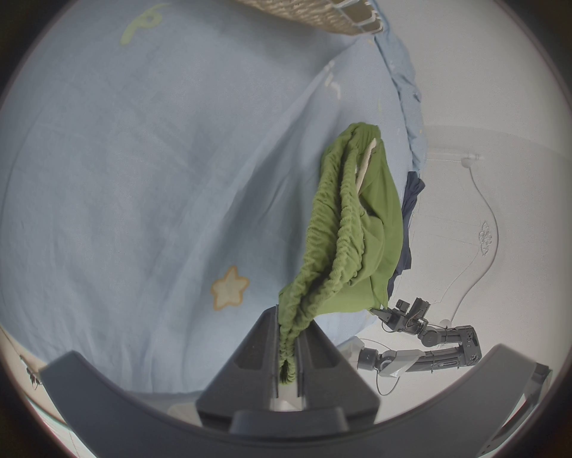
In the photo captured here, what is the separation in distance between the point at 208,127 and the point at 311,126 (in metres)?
0.101

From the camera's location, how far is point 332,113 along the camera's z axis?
0.500 feet

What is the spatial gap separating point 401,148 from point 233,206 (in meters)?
0.622

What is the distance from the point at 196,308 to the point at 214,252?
0.149 feet

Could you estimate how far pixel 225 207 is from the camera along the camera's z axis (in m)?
0.100

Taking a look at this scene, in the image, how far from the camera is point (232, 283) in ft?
0.374

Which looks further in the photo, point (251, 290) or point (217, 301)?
point (251, 290)

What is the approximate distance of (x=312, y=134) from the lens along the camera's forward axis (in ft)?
0.455

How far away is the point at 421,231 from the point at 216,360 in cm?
122.0

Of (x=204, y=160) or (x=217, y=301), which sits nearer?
(x=204, y=160)

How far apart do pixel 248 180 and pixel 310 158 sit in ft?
0.235

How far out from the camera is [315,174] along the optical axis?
154 mm

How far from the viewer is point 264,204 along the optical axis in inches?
4.73

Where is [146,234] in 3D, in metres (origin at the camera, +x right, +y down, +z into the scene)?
(-0.079, 0.003, 0.069)

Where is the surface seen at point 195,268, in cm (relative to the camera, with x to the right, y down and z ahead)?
(-6.0, 2.6, 9.2)

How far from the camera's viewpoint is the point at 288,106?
113mm

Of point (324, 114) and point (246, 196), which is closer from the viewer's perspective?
point (246, 196)

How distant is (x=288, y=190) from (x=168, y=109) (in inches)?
4.17

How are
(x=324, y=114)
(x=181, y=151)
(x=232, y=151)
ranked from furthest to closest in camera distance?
(x=324, y=114)
(x=232, y=151)
(x=181, y=151)

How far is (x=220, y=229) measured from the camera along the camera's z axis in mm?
100

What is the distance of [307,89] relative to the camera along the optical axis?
0.396ft

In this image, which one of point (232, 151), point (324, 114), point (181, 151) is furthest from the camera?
point (324, 114)

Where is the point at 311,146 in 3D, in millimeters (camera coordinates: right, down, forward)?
(25, -82, 141)
